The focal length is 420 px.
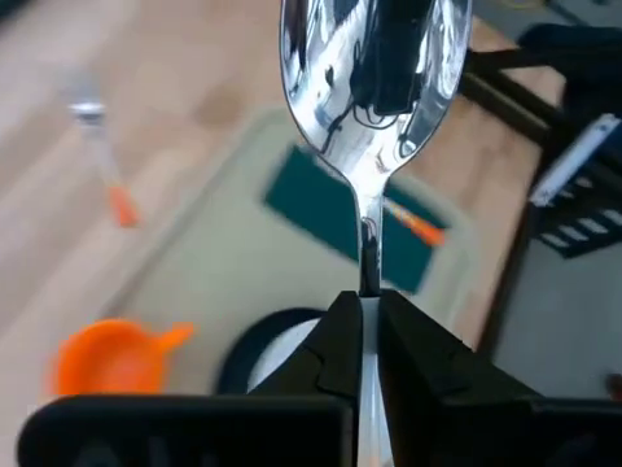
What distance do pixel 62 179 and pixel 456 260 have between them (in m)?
0.50

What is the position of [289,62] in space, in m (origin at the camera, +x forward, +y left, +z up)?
(0.098, 0.005, 0.040)

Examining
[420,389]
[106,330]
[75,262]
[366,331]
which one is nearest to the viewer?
[420,389]

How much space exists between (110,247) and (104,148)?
0.408 feet

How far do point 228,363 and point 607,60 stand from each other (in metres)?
0.62

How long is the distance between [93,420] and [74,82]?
592 millimetres

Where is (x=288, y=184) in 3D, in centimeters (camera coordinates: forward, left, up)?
(54.6, 3.0, 6.3)

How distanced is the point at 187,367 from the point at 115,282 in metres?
0.12

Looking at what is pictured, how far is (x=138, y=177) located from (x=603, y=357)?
1896 millimetres

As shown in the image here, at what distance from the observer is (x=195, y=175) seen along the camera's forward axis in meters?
0.52

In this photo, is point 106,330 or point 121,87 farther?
point 121,87

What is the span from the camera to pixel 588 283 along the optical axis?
69.82 inches

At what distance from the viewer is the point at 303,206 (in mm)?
542

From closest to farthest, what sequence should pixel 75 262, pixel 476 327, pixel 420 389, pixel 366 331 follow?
pixel 420 389
pixel 366 331
pixel 75 262
pixel 476 327

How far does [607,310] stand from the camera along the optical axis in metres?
1.75

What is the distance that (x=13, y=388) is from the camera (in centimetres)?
39.9

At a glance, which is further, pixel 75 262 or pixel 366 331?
pixel 75 262

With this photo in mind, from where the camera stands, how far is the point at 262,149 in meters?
0.56

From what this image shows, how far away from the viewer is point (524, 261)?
2.018ft

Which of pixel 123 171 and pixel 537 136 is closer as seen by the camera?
pixel 123 171

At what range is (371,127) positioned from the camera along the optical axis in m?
0.10

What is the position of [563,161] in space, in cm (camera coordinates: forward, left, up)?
(63.4, -38.3, 10.9)

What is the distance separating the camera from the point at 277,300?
494mm
